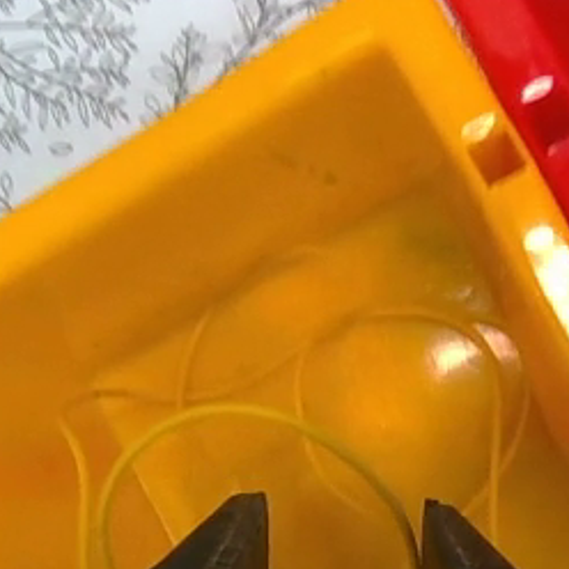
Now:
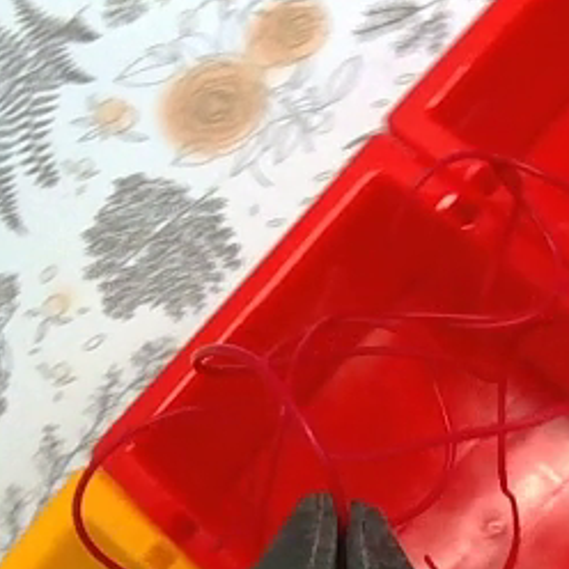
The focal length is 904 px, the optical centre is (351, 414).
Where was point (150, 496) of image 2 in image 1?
[512, 47]
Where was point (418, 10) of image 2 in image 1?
out of view
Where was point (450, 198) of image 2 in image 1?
moved
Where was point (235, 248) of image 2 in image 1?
out of view
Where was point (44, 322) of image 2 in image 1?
out of view
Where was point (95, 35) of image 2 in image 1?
out of view
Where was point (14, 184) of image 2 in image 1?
out of view
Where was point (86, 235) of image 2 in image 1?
out of view
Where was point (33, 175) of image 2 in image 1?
out of view
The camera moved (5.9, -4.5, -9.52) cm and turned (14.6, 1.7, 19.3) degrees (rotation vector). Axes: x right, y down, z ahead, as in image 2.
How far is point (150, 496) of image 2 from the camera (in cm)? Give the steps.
Match in image 1: (512, 47)
Lens distortion: small
Without the rotation = (512, 47) rotated by (-14.6, -1.7, -19.3) degrees = (391, 267)
Disparity in x = 391 − 150 = 241 px
Pixels from centre = 391 − 351 = 40 px
Depth = (focal length × move right − pixels from centre × move ahead) / disparity = (904 × 5.9 − 40 × (-9.52)) / 241 = (5333.6 − (-380.8)) / 241 = 5714.4 / 241 = 23.7 cm
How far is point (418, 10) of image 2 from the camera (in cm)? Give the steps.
Match in image 1: out of view, so can't triangulate
Depth ≈ 33.8 cm
